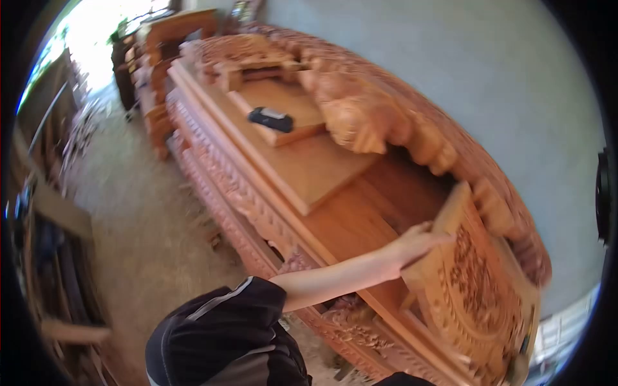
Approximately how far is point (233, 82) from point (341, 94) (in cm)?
30.0

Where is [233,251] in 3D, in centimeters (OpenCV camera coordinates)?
(-66.3, 46.9, 157.1)

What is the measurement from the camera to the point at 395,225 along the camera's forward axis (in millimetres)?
468

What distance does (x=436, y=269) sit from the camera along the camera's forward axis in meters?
0.264

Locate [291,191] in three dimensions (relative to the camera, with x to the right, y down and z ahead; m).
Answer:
(-0.038, -0.012, 0.399)

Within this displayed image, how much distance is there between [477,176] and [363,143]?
0.399 metres

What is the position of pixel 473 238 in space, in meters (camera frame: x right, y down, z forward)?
(0.419, 0.105, 0.369)

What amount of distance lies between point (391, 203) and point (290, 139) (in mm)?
303

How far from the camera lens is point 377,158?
55.5cm

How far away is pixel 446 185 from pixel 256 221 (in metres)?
0.643

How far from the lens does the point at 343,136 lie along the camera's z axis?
398 millimetres

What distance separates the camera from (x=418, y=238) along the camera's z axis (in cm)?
27.8

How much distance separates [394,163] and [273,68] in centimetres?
50.1

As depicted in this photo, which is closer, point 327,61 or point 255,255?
point 327,61

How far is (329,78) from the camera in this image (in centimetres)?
44.4

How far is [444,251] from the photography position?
28.6cm

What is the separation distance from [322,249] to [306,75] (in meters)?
0.458

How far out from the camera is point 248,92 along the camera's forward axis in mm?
535

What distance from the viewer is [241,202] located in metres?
0.567
